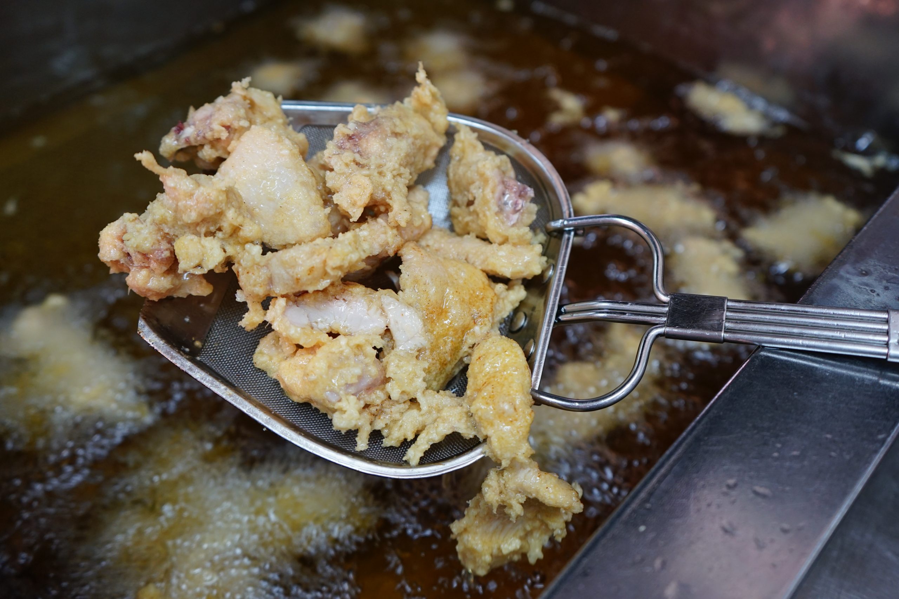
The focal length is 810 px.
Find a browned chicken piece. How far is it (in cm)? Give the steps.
Pixel: (517, 477)
Opposite edges: (497, 335), (515, 559)
Span in the image = √((515 − 497)² + (559 − 335)²) = 225 px
True span ≈ 10.5 cm
Distance = focal length × true span ÷ span in the image = 810 × 10.5 ÷ 225 = 37.8 cm
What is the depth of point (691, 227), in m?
0.540
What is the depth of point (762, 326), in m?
0.361
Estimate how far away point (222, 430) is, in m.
0.466
